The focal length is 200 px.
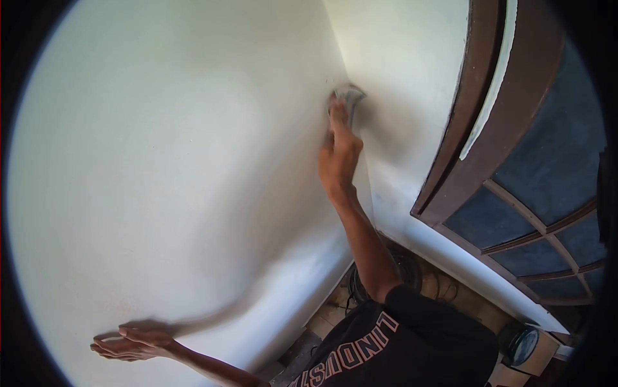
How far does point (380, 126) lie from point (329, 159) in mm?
162

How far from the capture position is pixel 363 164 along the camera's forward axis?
0.598 meters

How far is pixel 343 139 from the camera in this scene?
0.289 metres

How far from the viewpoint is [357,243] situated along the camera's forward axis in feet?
1.123

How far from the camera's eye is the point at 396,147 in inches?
16.17

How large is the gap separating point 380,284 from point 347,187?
20.2cm

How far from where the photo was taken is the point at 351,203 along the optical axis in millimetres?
329

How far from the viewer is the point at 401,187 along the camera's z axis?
577mm

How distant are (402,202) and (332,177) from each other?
48.2 cm

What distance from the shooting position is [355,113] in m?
0.382

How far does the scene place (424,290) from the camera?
3.856 feet

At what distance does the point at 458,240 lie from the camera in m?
0.563

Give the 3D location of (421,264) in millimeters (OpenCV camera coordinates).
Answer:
(830, 503, 1256)

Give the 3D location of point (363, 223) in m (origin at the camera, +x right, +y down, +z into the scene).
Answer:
(0.093, 0.045, 0.331)

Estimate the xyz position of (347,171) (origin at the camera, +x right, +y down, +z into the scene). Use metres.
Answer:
(0.060, -0.041, 0.310)

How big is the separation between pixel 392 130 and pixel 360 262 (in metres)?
0.268
